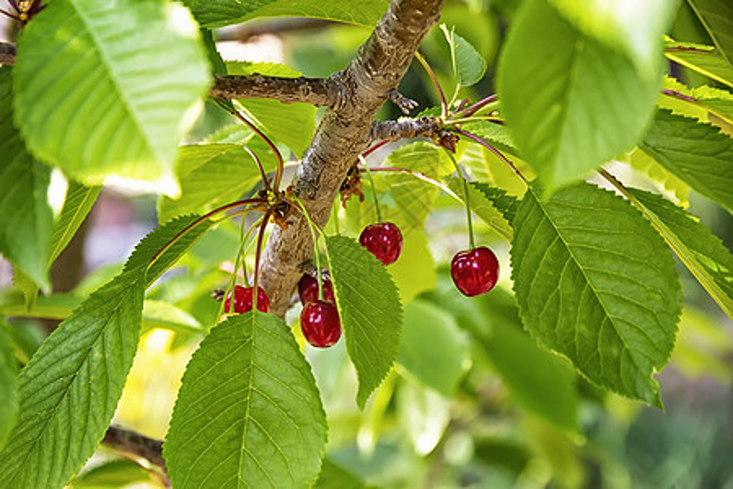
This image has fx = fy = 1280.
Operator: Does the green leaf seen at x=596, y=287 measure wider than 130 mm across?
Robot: no
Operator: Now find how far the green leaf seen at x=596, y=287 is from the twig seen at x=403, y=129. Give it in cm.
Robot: 10.5 cm
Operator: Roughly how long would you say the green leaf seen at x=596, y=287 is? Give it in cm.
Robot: 9.3 cm
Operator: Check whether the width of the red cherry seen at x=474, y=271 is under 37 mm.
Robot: yes
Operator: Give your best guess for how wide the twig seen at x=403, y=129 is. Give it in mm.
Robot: 7 mm
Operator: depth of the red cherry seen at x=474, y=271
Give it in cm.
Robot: 56.6 cm
